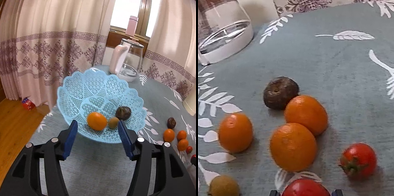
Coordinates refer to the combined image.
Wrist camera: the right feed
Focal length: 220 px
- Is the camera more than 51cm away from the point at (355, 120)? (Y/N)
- N
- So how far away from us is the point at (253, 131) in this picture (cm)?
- 24.3cm
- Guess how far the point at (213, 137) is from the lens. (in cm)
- 25.9cm
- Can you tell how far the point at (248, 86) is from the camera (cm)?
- 32.6cm
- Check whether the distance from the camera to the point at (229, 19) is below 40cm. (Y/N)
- N
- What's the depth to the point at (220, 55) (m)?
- 0.481m
